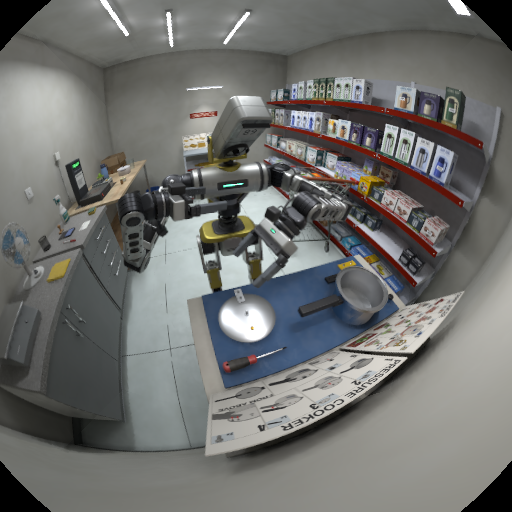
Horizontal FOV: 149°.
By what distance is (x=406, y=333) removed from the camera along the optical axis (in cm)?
40.4

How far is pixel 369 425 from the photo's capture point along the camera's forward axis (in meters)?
0.178

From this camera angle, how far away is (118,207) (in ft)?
1.129

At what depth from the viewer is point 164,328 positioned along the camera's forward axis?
4.845 ft

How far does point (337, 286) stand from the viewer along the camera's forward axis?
2.008 ft

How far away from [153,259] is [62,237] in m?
1.171

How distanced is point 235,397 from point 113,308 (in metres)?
1.391

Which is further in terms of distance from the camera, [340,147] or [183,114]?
[183,114]

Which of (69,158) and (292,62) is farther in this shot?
(292,62)

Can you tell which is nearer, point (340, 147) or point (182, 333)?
point (182, 333)

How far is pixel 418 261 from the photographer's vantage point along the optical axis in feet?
4.086

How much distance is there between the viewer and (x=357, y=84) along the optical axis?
117.6 cm

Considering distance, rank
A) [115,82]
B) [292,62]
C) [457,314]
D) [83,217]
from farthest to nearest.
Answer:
1. [292,62]
2. [115,82]
3. [83,217]
4. [457,314]

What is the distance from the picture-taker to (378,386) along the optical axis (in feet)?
1.476

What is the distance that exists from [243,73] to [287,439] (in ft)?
14.187

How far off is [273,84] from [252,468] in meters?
4.436

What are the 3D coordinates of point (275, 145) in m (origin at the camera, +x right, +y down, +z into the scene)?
(0.341, -1.935, 3.076)

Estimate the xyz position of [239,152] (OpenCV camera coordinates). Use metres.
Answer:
(-0.058, -0.362, 0.624)

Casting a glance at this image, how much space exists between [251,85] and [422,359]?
4157 millimetres

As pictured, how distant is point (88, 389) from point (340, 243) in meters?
2.634

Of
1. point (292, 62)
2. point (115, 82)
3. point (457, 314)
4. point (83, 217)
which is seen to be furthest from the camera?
point (292, 62)

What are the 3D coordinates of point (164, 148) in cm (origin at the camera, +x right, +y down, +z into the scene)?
(-166.5, -195.6, 295.8)

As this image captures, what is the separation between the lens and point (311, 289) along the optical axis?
752mm
